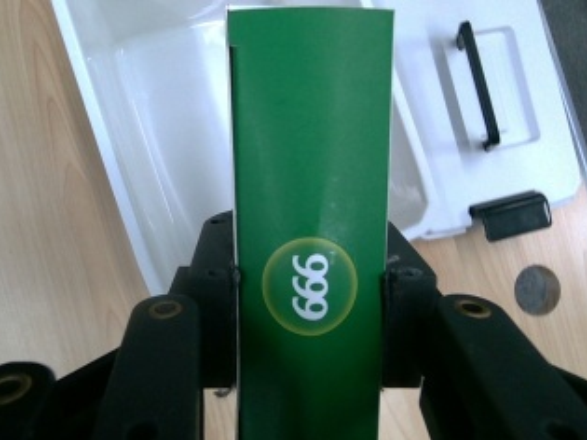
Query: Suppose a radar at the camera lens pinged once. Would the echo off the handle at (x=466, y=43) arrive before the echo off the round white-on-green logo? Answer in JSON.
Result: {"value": "no"}
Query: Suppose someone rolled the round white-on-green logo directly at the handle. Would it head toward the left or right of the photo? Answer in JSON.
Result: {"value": "right"}
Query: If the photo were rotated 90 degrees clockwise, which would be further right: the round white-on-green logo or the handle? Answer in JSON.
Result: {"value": "the handle"}
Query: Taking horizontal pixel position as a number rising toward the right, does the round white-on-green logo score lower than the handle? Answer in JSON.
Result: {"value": "yes"}
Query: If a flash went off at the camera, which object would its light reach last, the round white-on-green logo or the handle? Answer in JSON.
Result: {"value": "the handle"}
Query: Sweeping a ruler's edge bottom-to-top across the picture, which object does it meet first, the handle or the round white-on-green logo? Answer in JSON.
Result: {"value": "the round white-on-green logo"}
